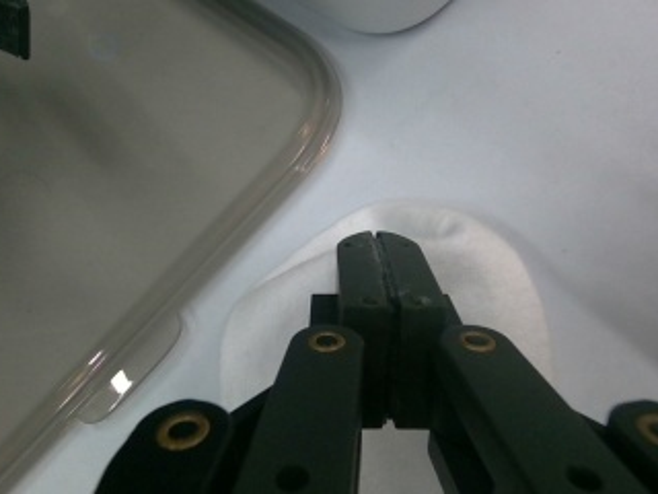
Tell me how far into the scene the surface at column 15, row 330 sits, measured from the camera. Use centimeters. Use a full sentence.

The z-distance from the camera to the surface at column 15, row 330 is 15.5 cm.

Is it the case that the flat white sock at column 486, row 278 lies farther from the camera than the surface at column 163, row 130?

No

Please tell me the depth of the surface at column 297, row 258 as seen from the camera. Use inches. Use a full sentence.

The camera sees the surface at column 297, row 258 at a depth of 5.3 in.

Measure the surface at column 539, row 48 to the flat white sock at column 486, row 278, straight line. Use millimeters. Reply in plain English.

Straight-line distance, the surface at column 539, row 48 to the flat white sock at column 486, row 278: 88 mm.

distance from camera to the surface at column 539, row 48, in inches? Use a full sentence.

In camera coordinates, the surface at column 539, row 48 has a depth of 5.5 in.

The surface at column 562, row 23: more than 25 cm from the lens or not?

No

